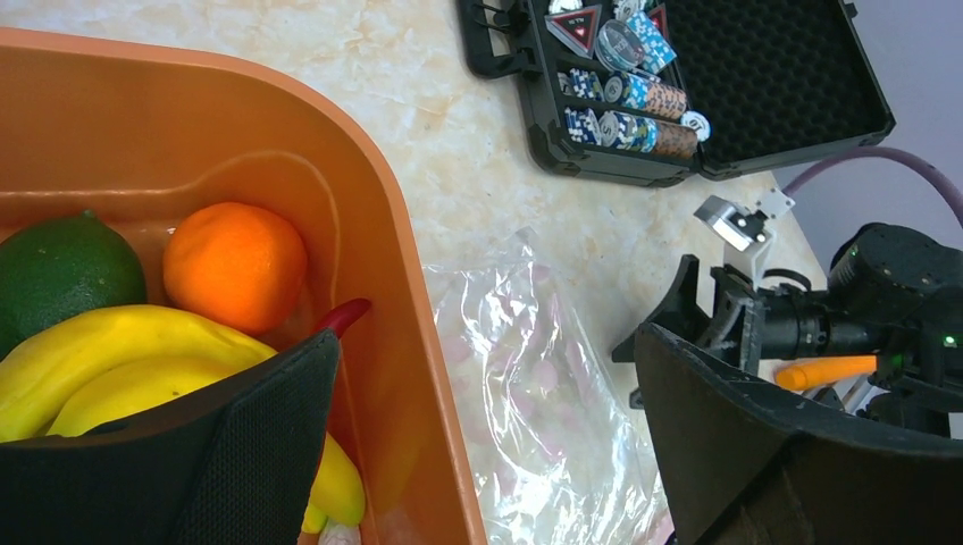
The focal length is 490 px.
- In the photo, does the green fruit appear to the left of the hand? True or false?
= true
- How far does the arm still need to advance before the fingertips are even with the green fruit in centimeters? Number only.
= 6
